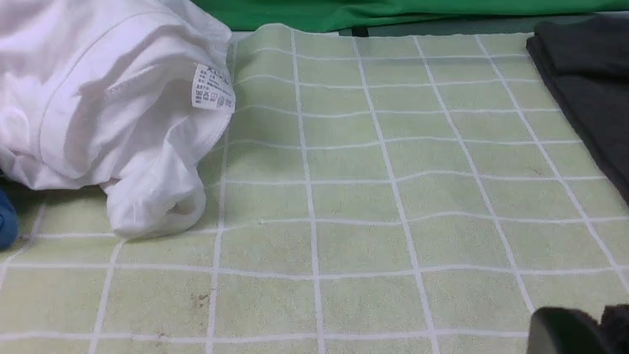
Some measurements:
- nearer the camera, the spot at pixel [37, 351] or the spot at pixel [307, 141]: The spot at pixel [37, 351].
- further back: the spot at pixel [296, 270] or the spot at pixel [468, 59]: The spot at pixel [468, 59].
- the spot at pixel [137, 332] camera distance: 13 in.
